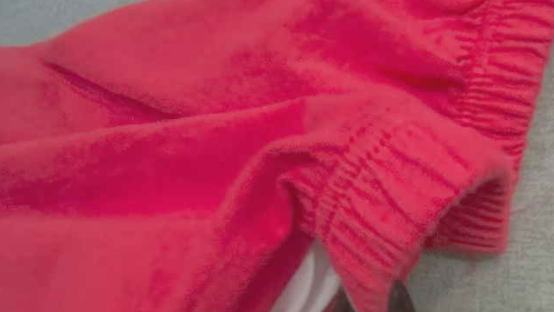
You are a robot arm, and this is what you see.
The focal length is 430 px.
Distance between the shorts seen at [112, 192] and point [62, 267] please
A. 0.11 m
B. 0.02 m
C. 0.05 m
B.
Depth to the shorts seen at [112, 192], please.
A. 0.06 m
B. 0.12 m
B.
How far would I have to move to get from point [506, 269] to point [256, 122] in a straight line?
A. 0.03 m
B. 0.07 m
B.
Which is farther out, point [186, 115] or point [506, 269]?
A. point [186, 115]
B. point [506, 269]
A.
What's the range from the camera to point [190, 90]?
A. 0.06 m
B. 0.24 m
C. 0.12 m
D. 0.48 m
C.
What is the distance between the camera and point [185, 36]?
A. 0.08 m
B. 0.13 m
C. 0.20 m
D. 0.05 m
B.
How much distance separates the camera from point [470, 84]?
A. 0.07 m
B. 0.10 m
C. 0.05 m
B.
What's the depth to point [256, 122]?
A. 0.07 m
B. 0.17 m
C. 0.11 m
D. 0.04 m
C.
